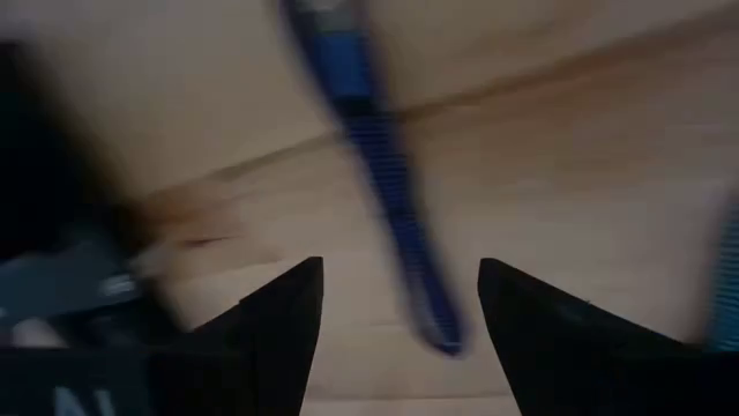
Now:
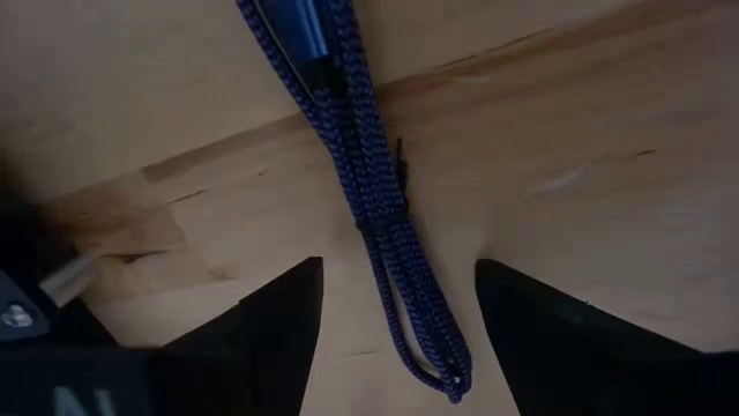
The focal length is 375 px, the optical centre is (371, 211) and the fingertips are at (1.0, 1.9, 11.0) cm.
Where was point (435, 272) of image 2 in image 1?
[441, 258]
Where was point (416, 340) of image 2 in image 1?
[425, 314]
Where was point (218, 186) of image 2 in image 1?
[271, 187]
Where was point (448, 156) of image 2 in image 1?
[449, 163]
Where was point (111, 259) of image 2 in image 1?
[184, 244]
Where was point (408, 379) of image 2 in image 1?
[418, 349]
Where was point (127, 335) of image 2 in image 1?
[194, 308]
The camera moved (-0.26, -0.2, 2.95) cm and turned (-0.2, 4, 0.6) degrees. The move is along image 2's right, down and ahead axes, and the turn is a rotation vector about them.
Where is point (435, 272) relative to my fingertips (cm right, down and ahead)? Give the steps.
In image 1: (441, 258)
Lens distortion: small
Corrected for the turn = (441, 258) rotated by (0.2, -4, -0.6) degrees = (415, 256)
Parallax in x = 415 - 435 = -20 px
Pixels from centre = 415 - 371 = 44 px
Depth = (focal length × move right - pixels from centre × move ahead) / parallax = (375 × (-0.26) - 44 × 2.95) / (-20) = (-97.5 - 129.8) / (-20) = -227.3 / (-20) = 11.4 cm
Right of the camera = (x - centre x) × depth / focal length = (435 - 371) × 11.4 / 375 = 1.9 cm
Down from the camera = (y - centre y) × depth / focal length = (272 - 211) × 11.4 / 375 = 1.9 cm
From the fingertips = (right, down, depth) - fingertips = (1.9, 1.9, 11.4) - (1.0, 1.9, 11.0) = (0.9, 0.0, 0.4) cm
Is that point where the fingertips would close? yes
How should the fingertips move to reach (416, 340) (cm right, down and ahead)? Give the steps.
In image 1: (425, 314)
Lens distortion: small
Corrected for the turn = (425, 314) rotated by (0.2, -4, -0.6) degrees = (400, 311)
Parallax in y = 311 - 340 = -29 px
Pixels from centre = 311 - 211 = 100 px
Depth = (focal length × move down - pixels from centre × move ahead) / parallax = (375 × (-0.2) - 100 × 2.95) / (-29) = (-75 - 295) / (-29) = -370 / (-29) = 12.8 cm
Right of the camera = (x - centre x) × depth / focal length = (416 - 371) × 12.8 / 375 = 1.5 cm
Down from the camera = (y - centre y) × depth / focal length = (340 - 211) × 12.8 / 375 = 4.4 cm
From the fingertips = (right, down, depth) - fingertips = (1.5, 4.4, 12.8) - (1.0, 1.9, 11.0) = (0.5, 2.5, 1.8) cm
Is that point where the fingertips would close? no
